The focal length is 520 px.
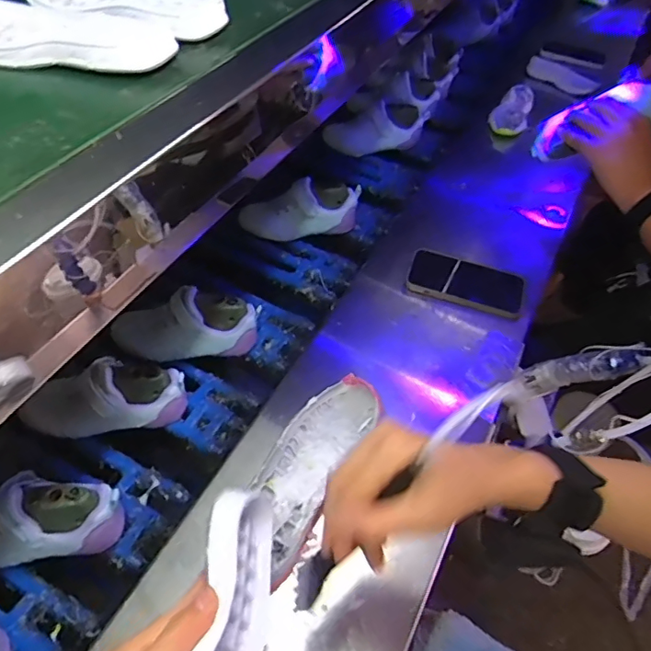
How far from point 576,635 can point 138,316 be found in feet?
3.621

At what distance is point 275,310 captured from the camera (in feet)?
2.519

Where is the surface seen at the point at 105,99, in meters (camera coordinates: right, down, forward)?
(-0.165, -0.169, 0.391)

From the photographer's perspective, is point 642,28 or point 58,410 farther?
point 642,28

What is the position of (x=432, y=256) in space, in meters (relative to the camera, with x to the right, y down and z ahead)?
(0.158, -0.103, 0.772)

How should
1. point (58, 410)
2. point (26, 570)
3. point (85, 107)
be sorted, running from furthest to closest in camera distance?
point (58, 410), point (26, 570), point (85, 107)

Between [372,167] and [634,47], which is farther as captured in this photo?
[634,47]

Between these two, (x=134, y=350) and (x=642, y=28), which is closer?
(x=134, y=350)

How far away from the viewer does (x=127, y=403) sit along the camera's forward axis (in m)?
0.591

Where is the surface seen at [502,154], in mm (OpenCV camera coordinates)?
(343, -331, 1014)

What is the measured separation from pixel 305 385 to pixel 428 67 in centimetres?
81.9

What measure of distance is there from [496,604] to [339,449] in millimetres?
846

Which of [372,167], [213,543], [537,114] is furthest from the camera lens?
[537,114]

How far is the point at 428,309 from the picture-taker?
2.350ft

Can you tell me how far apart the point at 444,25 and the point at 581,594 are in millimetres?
1290

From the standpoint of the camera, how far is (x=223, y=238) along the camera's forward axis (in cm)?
82.1

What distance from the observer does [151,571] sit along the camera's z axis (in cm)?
49.9

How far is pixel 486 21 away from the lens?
126.6 centimetres

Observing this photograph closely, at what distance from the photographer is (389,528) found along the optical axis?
317 mm

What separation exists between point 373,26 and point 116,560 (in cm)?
109.5

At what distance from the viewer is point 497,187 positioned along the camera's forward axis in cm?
109.2

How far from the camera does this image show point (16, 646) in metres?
0.481

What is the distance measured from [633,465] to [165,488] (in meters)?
0.459
